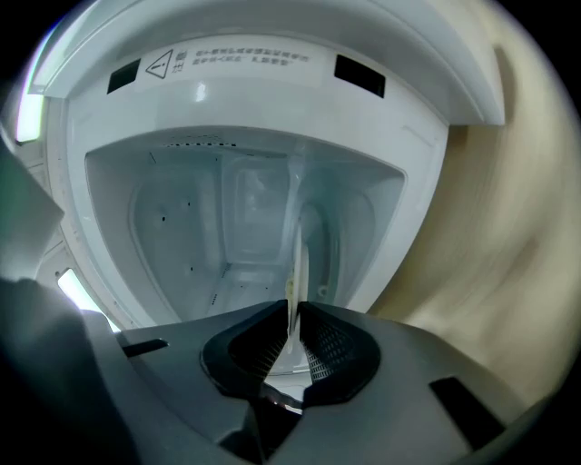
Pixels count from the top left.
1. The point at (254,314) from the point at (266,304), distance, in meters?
About 0.016 meters.
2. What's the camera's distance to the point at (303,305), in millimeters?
About 96 millimeters.
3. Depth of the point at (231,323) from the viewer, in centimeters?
About 6.2 centimeters.
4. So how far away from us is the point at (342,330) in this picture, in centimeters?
About 6.1 centimeters.
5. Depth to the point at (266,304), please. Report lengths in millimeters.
About 91 millimeters.
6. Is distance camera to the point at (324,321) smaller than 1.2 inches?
No.
